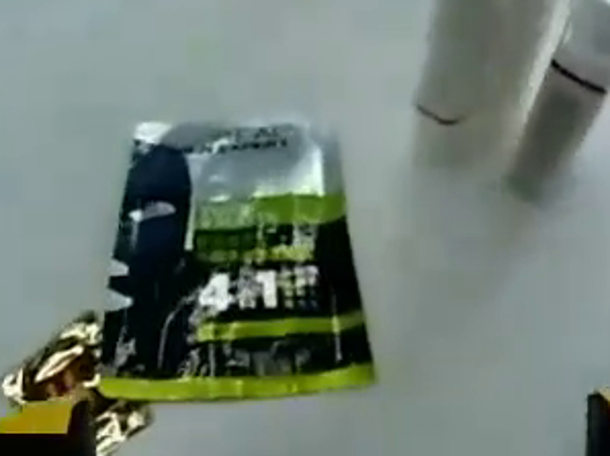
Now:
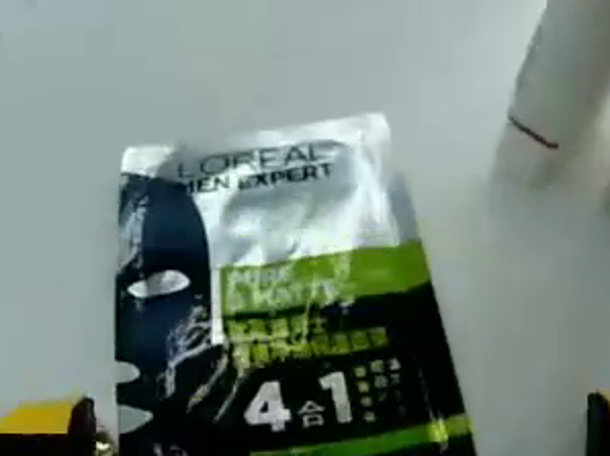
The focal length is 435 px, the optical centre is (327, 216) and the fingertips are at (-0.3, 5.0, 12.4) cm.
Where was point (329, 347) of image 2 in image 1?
[266, 255]
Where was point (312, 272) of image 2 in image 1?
[262, 208]
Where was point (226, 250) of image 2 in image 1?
[203, 191]
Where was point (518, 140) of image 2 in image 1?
[424, 120]
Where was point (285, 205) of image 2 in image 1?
[250, 164]
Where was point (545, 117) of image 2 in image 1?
[437, 100]
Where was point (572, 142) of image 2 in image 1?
[466, 119]
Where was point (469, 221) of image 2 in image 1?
[384, 182]
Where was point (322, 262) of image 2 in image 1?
[270, 202]
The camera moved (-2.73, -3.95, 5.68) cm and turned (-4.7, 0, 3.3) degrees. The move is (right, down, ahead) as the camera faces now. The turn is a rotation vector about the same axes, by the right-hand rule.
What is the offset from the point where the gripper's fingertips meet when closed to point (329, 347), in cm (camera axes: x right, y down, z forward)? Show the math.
Same point in image 1: (266, 255)
Lens distortion: small
Corrected for the turn = (266, 255) rotated by (4.7, 0, -3.3) degrees = (268, 223)
Disparity in y = 223 − 347 = -124 px
Pixels from centre = 223 − 216 = 7 px
Depth = (focal length × move down − pixels from centre × move ahead) ÷ disparity = (435 × (-3.95) − 7 × 5.68) ÷ (-124) = (-1718.25 − 39.76) ÷ (-124) = -1758.01 ÷ (-124) = 14.2 cm
Right of the camera = (x − centre x) × depth ÷ focal length = (329 − 327) × 14.2 ÷ 435 = 0.1 cm
Down from the camera = (y − centre y) × depth ÷ focal length = (347 − 216) × 14.2 ÷ 435 = 4.3 cm
From the fingertips = (right, down, depth) − fingertips = (0.1, 4.3, 14.2) − (-0.3, 5.0, 12.4) = (0.4, -0.7, 1.8) cm
Between the fingers? no
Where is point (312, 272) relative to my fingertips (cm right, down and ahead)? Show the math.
Same point in image 1: (262, 208)
Lens distortion: small
Corrected for the turn = (262, 208) rotated by (4.7, 0, -3.3) degrees = (260, 176)
Disparity in y = 176 − 272 = -96 px
Pixels from centre = 176 − 216 = -40 px
Depth = (focal length × move down − pixels from centre × move ahead) ÷ disparity = (435 × (-3.95) − (-40) × 5.68) ÷ (-96) = (-1718.25 − (-227.2)) ÷ (-96) = -1491.05 ÷ (-96) = 15.5 cm
Right of the camera = (x − centre x) × depth ÷ focal length = (312 − 327) × 15.5 ÷ 435 = -0.5 cm
Down from the camera = (y − centre y) × depth ÷ focal length = (272 − 216) × 15.5 ÷ 435 = 2.0 cm
From the fingertips = (right, down, depth) − fingertips = (-0.5, 2.0, 15.5) − (-0.3, 5.0, 12.4) = (-0.2, -3.0, 3.1) cm
Between the fingers? no
